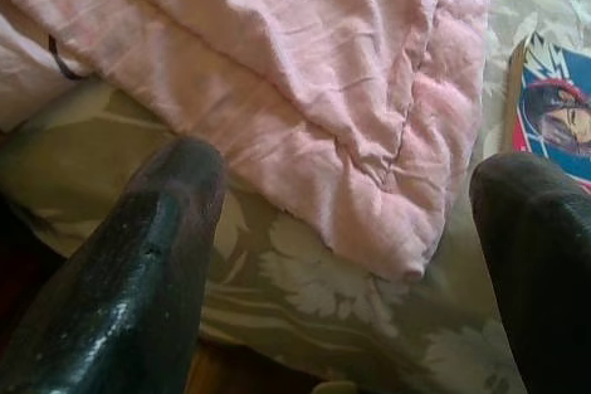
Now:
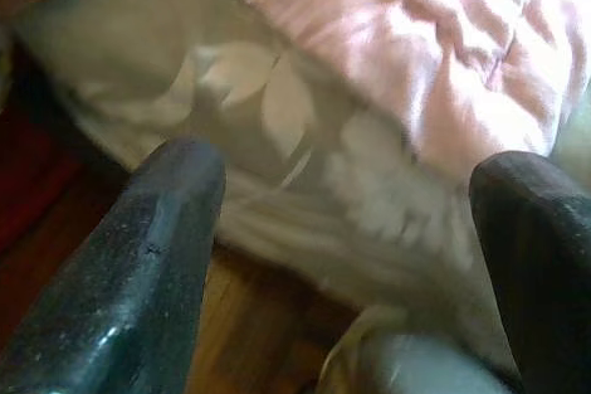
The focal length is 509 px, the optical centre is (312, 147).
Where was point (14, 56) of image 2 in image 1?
out of view
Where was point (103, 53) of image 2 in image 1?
[54, 183]
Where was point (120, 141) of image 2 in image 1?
hidden
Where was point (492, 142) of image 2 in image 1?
[390, 233]
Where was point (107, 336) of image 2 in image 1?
on the gripper
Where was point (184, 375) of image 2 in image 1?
on the gripper
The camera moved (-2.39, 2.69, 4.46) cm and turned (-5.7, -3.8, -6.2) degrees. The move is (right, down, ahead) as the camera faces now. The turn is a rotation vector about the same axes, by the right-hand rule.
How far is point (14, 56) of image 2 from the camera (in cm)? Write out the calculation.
In image 1: out of view, so can't triangulate
Depth: about 33.1 cm
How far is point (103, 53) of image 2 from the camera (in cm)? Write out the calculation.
In image 1: (54, 183)
Lens distortion: small
With the camera's turn undone = (54, 183) rotated by (5.7, 3.8, 6.2) degrees = (95, 107)
Disparity in y = 107 - 53 = 54 px
Pixels from centre = 107 - 147 = -40 px
Depth = (focal length * move down - pixels from centre * move ahead) / disparity = (509 * 2.69 - (-40) * 4.46) / 54 = (1369.21 - (-178.4)) / 54 = 1547.61 / 54 = 28.7 cm
